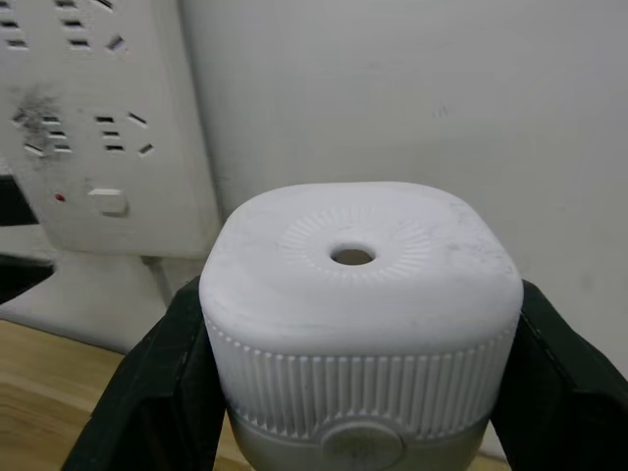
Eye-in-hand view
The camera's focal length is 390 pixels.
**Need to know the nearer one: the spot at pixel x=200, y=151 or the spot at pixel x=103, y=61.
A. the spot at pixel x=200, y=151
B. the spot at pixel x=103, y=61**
B. the spot at pixel x=103, y=61

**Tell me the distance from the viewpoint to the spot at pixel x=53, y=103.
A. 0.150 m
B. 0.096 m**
A. 0.150 m

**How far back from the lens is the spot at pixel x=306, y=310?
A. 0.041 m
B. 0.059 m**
B. 0.059 m

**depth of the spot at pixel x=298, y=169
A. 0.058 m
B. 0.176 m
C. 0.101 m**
B. 0.176 m

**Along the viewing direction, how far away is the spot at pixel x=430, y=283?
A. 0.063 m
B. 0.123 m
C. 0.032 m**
A. 0.063 m

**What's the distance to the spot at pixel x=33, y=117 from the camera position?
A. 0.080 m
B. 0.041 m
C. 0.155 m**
C. 0.155 m

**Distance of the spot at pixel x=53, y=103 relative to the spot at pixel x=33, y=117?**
0.013 m

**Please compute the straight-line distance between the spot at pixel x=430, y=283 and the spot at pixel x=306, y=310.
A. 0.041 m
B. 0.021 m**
B. 0.021 m

